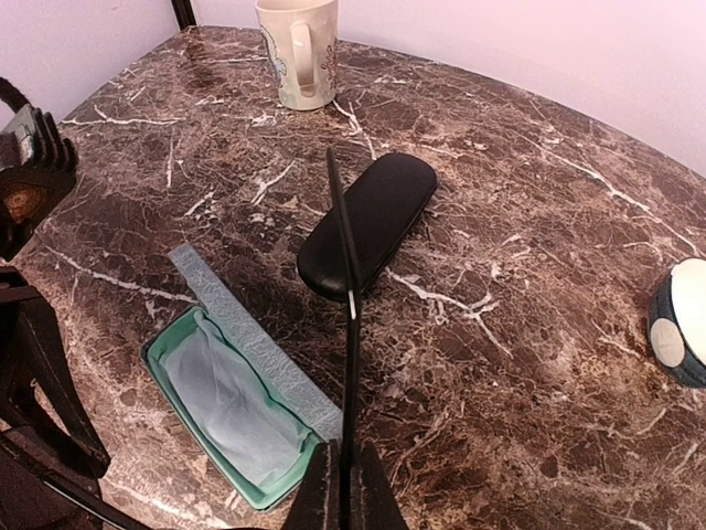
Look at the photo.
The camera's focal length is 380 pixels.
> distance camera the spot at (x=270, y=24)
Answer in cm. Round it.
34 cm
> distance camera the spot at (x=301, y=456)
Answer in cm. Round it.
23 cm
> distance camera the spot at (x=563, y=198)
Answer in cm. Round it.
35 cm
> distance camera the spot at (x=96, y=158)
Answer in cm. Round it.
43 cm
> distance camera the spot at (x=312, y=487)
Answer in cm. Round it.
7 cm
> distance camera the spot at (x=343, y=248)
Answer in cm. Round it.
29 cm
